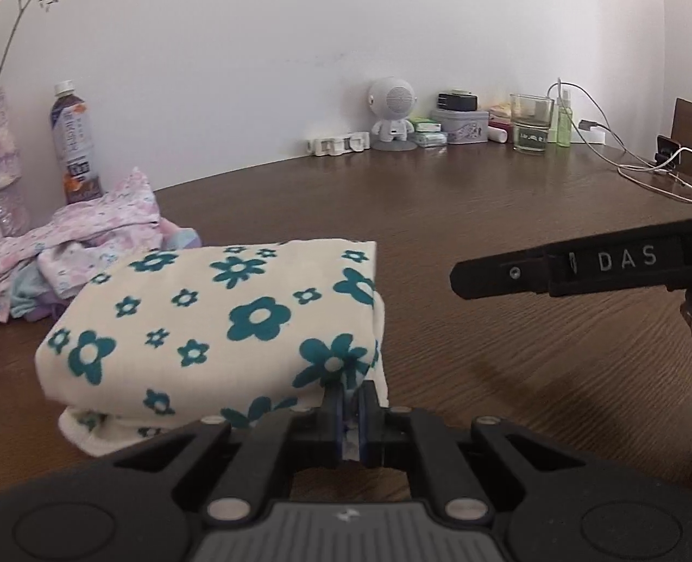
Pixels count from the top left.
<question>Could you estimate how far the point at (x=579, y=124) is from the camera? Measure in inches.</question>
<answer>About 31.8 inches.</answer>
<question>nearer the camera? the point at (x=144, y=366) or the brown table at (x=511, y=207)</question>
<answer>The point at (x=144, y=366).</answer>
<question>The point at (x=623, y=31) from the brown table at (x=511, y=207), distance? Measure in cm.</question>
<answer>About 111.4 centimetres.</answer>
